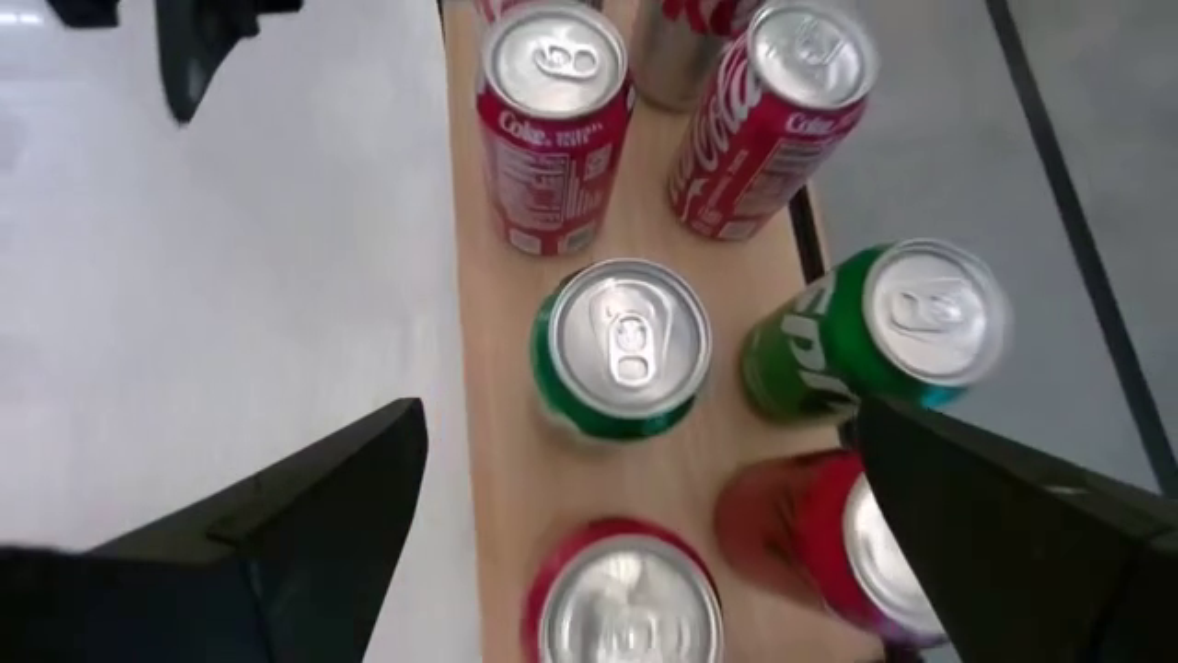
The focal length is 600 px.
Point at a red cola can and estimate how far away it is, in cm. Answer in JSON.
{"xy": [803, 533], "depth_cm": 20.6}
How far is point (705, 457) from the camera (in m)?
0.31
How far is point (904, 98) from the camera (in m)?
1.56
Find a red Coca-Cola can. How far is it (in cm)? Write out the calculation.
Position in the image: (779, 111)
Opposite edges: (708, 92), (833, 150)
Span in the image = √((833 − 708)² + (150 − 92)²) = 138 px
Real span ≈ 5.8 cm
Distance from the camera = focal length × real span / span in the image = 600 × 5.8 / 138 = 25.2 cm
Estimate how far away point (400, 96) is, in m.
0.52
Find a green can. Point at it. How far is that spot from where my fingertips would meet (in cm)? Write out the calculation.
Where the fingertips would meet: at (639, 431), depth ≈ 10.9 cm
Green can: at (619, 328), depth ≈ 19.5 cm
Forward = object depth − fingertip depth = 19.5 − 10.9 = 8.6 cm
Right of the fingertips ≈ 0.2 cm
Down from the fingertips ≈ -1.9 cm
Distance = √(forward² + right² + down²) = √(8.6² + 0.2² + (-1.9)²) = 8.8 cm
